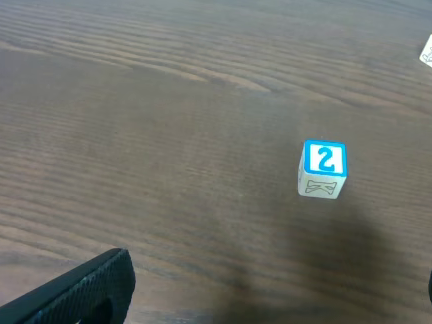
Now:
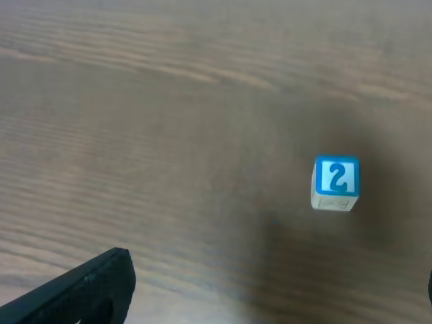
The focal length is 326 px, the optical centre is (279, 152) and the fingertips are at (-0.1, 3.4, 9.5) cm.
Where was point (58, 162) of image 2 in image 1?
[36, 142]
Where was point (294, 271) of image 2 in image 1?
[279, 254]
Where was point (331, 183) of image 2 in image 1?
[319, 164]
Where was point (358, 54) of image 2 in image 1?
[342, 66]
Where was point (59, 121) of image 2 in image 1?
[43, 106]
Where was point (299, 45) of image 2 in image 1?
[288, 55]
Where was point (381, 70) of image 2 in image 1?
[363, 80]
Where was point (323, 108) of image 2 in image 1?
[310, 109]
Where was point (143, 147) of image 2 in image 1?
[130, 133]
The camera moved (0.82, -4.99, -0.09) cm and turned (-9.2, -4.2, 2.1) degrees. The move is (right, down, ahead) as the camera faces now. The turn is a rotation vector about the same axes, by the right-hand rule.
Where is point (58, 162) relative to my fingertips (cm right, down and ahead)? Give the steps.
Match in image 1: (36, 142)
Lens distortion: small
With the camera's turn undone = (36, 142) rotated by (9.2, 4.2, -2.1) degrees = (67, 99)
Disparity in y = 99 - 162 = -63 px
Pixels from centre = 99 - 152 = -53 px
Depth = (focal length * move down - pixels from centre * move ahead) / disparity = (326 * (-4.99) - (-53) * (-0.09)) / (-63) = (-1626.74 - 4.77) / (-63) = -1631.51 / (-63) = 25.9 cm
Right of the camera: about -17.8 cm
Down from the camera: about 0.8 cm
Offset = (right, down, depth) - fingertips = (-17.8, 0.8, 25.9) - (-0.1, 3.4, 9.5) = (-17.7, -2.6, 16.4) cm
Would the fingertips close on that exact spot? no
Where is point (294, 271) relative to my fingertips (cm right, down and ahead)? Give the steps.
Match in image 1: (279, 254)
Lens distortion: small
With the camera's turn undone = (279, 254) rotated by (9.2, 4.2, -2.1) degrees = (305, 199)
Disparity in y = 199 - 271 = -72 px
Pixels from centre = 199 - 152 = 47 px
Depth = (focal length * move down - pixels from centre * move ahead) / disparity = (326 * (-4.99) - 47 * (-0.09)) / (-72) = (-1626.74 - (-4.23)) / (-72) = -1622.51 / (-72) = 22.5 cm
Right of the camera = (x - centre x) * depth / focal length = (294 - 279) * 22.5 / 326 = 1.0 cm
Down from the camera = (y - centre y) * depth / focal length = (271 - 152) * 22.5 / 326 = 8.2 cm
Offset = (right, down, depth) - fingertips = (1.0, 8.2, 22.5) - (-0.1, 3.4, 9.5) = (1.1, 4.8, 13.0) cm
Would the fingertips close on that exact spot? no
